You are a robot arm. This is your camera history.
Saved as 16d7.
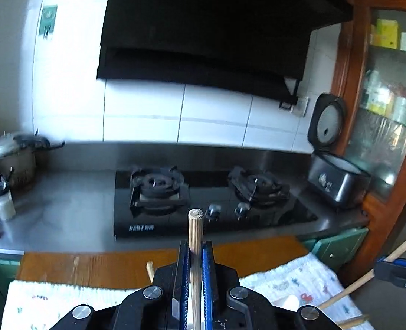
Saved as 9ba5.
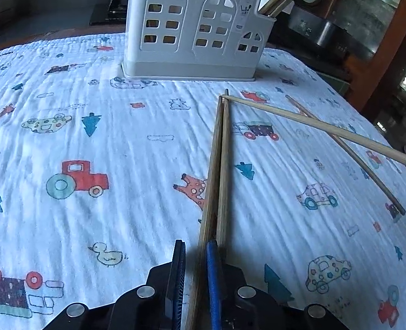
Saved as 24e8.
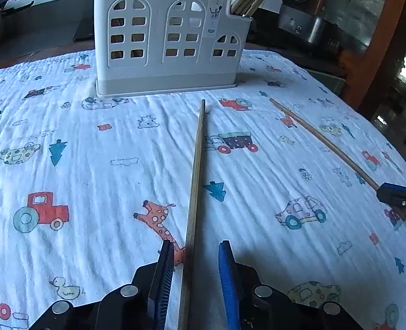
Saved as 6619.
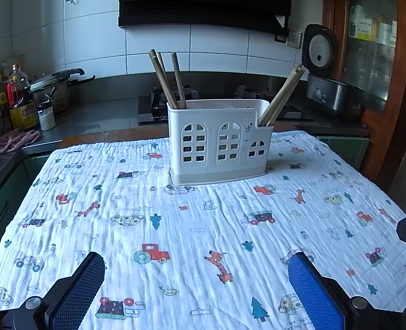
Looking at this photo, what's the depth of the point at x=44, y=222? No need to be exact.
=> About 0.31 m.
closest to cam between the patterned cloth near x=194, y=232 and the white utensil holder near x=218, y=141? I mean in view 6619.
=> The patterned cloth.
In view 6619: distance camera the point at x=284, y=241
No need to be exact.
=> About 0.30 m.
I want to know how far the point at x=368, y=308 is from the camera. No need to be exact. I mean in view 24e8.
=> About 0.11 m.
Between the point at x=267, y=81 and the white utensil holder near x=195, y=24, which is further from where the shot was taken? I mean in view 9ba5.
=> The point at x=267, y=81.
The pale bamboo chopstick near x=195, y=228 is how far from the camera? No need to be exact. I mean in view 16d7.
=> About 0.11 m.
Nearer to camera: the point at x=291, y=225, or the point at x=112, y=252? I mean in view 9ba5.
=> The point at x=112, y=252.
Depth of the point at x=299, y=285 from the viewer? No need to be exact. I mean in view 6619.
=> About 0.09 m.
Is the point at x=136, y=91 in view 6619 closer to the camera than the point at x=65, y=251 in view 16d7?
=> No.
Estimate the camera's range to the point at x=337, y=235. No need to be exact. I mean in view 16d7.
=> About 0.80 m.
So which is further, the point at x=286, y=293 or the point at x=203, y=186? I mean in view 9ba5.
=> The point at x=203, y=186.
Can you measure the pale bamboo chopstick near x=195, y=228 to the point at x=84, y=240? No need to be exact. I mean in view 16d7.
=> About 0.55 m.
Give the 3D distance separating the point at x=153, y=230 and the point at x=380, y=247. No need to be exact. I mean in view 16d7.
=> About 1.08 m.
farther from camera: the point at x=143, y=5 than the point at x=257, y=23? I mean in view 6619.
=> No.
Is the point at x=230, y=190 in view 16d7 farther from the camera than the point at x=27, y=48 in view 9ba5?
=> Yes.
